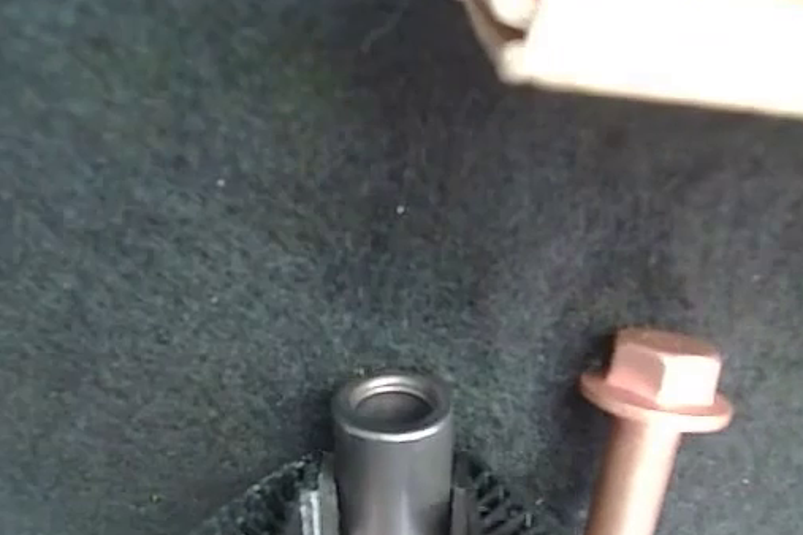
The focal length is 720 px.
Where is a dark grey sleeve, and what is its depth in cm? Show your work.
Location: (390, 478)
Opposite edges: (341, 492), (450, 488)
Apparent size = √((450 − 341)² + (492 − 488)²) = 109 px
True size ≈ 1.7 cm
Depth = focal length × true size / apparent size = 720 × 1.7 / 109 = 11.2 cm
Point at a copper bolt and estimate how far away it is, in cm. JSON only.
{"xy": [646, 455], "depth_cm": 10.8}
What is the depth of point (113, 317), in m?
0.11
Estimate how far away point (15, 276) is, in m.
0.11
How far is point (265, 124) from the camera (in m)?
0.10
